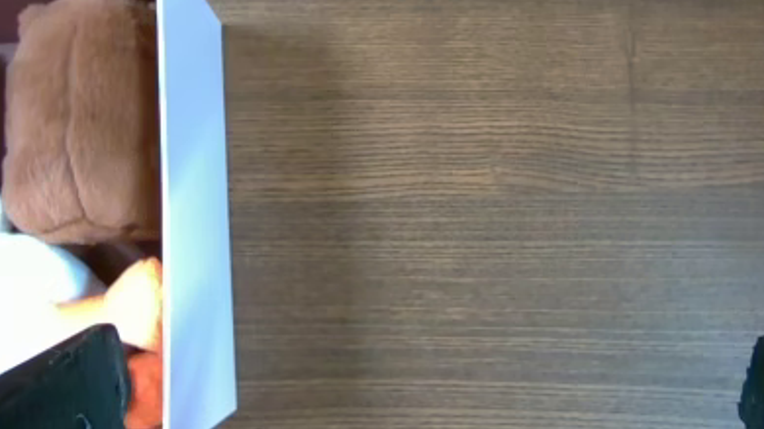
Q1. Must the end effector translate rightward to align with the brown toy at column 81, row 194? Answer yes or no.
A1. no

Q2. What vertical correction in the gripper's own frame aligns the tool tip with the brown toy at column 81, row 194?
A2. It's 4.9 cm down in the gripper's frame.

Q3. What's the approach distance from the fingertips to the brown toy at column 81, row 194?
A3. About 12.9 cm, forward only.

